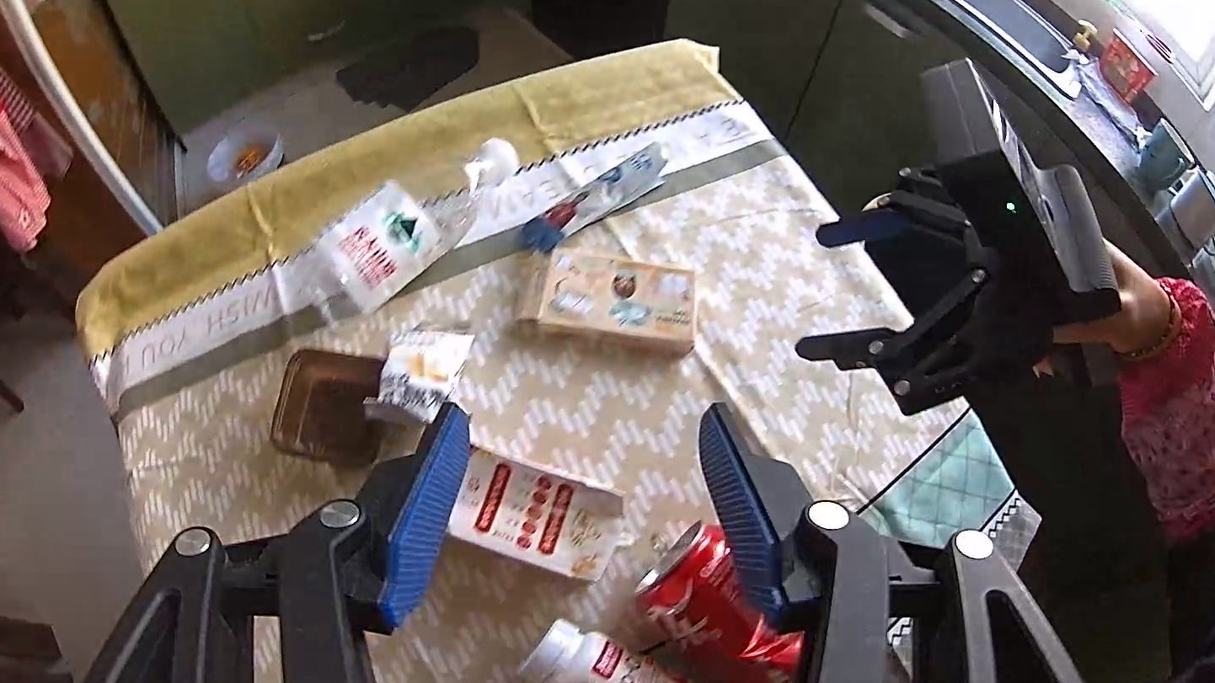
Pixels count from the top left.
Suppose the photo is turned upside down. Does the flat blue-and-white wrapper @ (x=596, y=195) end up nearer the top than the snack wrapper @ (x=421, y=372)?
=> no
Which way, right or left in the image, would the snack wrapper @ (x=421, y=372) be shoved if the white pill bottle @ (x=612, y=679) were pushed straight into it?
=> left
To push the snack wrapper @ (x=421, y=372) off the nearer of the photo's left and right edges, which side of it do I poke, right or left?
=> right
